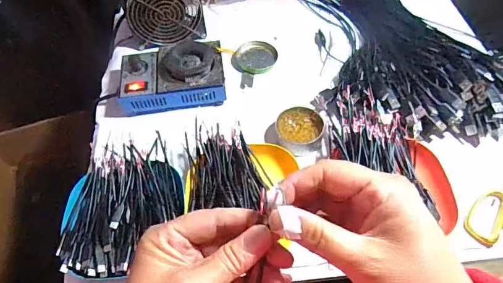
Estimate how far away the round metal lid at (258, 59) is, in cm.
61.2
